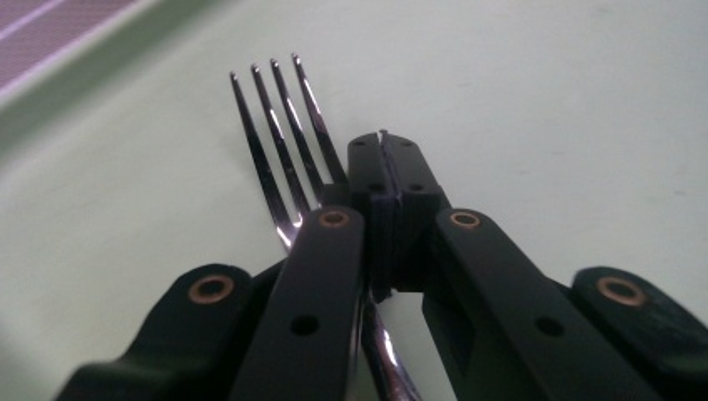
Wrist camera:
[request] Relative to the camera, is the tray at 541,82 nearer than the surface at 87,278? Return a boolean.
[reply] false
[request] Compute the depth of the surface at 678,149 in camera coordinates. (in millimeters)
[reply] 131mm
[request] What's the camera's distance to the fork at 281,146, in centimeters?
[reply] 10.4cm
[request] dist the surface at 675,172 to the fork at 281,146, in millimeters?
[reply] 139mm
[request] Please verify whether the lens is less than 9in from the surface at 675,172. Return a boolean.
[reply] true
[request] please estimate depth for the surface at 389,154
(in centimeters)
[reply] 9.4cm
